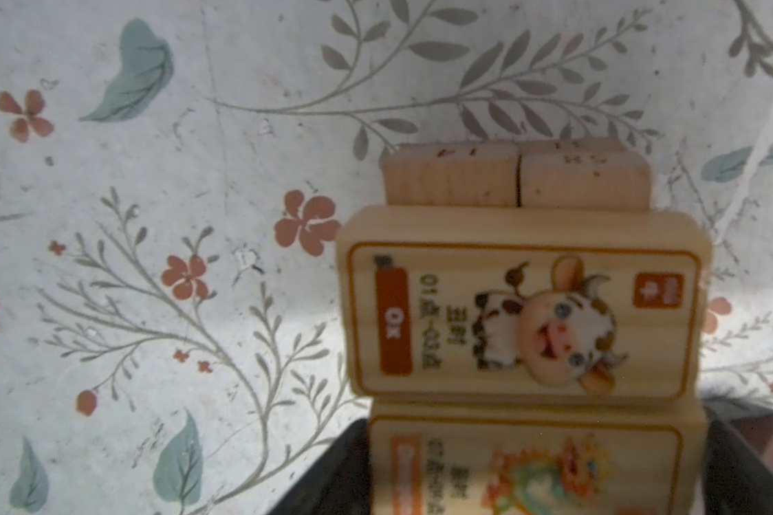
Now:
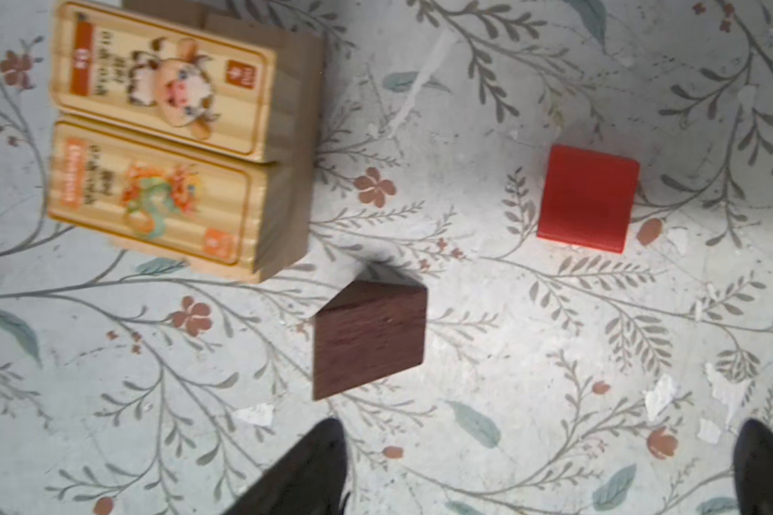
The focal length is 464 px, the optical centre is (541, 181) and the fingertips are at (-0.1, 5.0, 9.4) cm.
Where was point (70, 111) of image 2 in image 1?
[387, 398]
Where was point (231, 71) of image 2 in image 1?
[642, 290]
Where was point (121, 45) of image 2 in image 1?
[455, 289]
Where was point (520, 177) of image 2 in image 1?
out of view
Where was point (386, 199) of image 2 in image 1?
[718, 321]
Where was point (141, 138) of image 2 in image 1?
[504, 413]
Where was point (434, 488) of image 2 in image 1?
out of view
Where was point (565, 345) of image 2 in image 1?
out of view
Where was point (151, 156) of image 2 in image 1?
[524, 435]
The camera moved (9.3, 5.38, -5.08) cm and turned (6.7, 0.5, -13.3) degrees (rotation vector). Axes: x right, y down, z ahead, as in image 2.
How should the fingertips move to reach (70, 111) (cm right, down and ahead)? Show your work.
Same point in image 1: (387, 398)
Lens distortion: small
Corrected for the turn = (387, 398) rotated by (-6.7, -0.5, 13.3) degrees = (318, 423)
Disparity in y = 423 − 111 = 312 px
Pixels from centre = 423 − 181 = 242 px
Depth = (focal length × move down − pixels from centre × move ahead) / disparity = (464 × 5.38 − 242 × (-5.08)) / 312 = (2496.32 − (-1229.36)) / 312 = 3725.68 / 312 = 11.9 cm
Right of the camera = (x − centre x) × depth / focal length = (70 − 541) × 11.9 / 464 = -12.1 cm
Down from the camera = (y − centre y) × depth / focal length = (111 − 181) × 11.9 / 464 = -1.8 cm
Offset = (right, down, depth) − fingertips = (-12.1, -1.8, 11.9) − (-0.1, 5.0, 9.4) = (-12.0, -6.8, 2.5) cm
Between the fingers? no
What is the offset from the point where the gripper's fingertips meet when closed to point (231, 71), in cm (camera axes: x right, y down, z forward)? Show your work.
Same point in image 1: (642, 290)
Lens distortion: small
Corrected for the turn = (642, 290) rotated by (-6.7, -0.5, 13.3) degrees = (606, 369)
Disparity in x = 606 − 231 = 375 px
Pixels from centre = 606 − 541 = 65 px
Depth = (focal length × move right − pixels from centre × move ahead) / disparity = (464 × 9.3 − 65 × (-5.08)) / 375 = (4315.2 − (-330.2)) / 375 = 4645.4 / 375 = 12.4 cm
Right of the camera = (x − centre x) × depth / focal length = (231 − 541) × 12.4 / 464 = -8.3 cm
Down from the camera = (y − centre y) × depth / focal length = (71 − 181) × 12.4 / 464 = -2.9 cm
Offset = (right, down, depth) − fingertips = (-8.3, -2.9, 12.4) − (-0.1, 5.0, 9.4) = (-8.2, -7.9, 3.0) cm
Between the fingers? no
